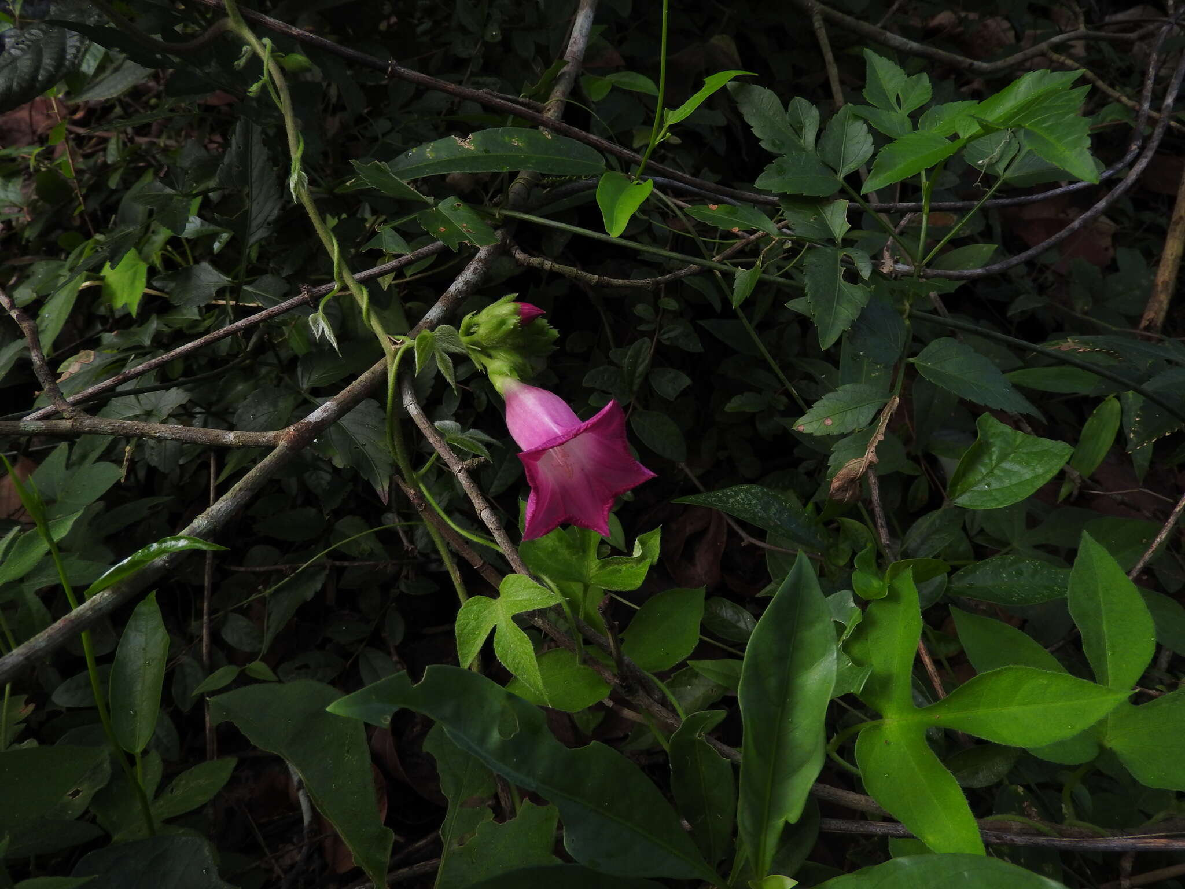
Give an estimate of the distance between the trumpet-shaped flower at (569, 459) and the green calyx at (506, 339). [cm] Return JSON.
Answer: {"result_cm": 4.6}
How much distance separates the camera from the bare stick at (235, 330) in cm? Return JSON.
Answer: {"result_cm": 34.2}
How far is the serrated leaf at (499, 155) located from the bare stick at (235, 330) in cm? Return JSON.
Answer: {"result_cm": 11.8}
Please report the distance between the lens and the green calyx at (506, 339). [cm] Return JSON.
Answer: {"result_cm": 31.0}
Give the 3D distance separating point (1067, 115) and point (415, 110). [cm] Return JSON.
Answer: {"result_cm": 27.8}
